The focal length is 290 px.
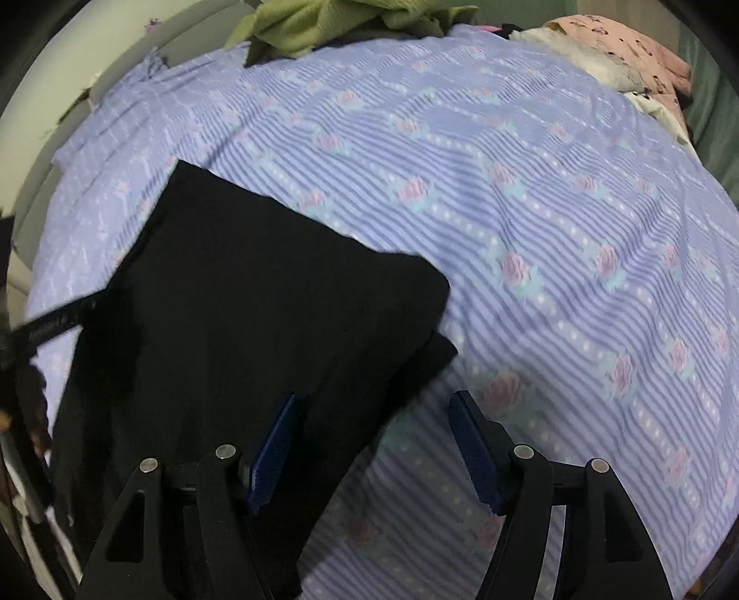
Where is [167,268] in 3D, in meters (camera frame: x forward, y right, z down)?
(0.176, -0.160, -0.037)

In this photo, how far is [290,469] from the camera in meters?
0.110

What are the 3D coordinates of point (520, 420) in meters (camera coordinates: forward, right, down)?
(0.111, 0.066, 0.047)

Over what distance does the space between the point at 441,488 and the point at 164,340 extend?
0.620ft

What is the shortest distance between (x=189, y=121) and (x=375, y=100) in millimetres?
340

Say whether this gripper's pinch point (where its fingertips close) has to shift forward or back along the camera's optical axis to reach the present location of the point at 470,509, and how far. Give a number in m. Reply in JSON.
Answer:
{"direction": "back", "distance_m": 0.027}

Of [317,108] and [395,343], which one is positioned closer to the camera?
[395,343]

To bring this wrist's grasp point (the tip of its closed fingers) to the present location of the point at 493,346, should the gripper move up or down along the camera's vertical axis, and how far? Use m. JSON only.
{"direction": "up", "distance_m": 0.022}

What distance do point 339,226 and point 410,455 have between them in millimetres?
131

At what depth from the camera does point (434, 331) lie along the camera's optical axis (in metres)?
0.130

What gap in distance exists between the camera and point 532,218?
142 mm

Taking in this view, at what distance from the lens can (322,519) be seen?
113 mm

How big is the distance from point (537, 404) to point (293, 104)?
341mm

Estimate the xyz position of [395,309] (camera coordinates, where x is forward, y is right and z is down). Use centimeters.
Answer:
(13.2, 1.0, -0.3)

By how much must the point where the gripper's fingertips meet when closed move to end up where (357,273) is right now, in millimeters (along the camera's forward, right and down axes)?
(15, -9, -58)

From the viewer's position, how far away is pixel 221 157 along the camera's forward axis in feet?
0.743

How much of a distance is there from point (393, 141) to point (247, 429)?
0.691 feet

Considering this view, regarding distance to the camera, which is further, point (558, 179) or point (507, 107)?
point (507, 107)

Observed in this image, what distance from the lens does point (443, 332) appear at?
13.2cm

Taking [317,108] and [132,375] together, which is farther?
[317,108]

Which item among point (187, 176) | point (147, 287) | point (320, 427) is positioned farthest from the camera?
point (187, 176)

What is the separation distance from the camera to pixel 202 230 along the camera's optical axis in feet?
0.592

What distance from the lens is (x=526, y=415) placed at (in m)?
0.111

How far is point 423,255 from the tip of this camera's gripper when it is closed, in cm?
7.6

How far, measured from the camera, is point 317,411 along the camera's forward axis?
11.9 cm

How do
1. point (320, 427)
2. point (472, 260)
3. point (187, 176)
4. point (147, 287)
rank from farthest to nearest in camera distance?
point (187, 176) → point (147, 287) → point (472, 260) → point (320, 427)

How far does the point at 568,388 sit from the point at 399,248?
114mm
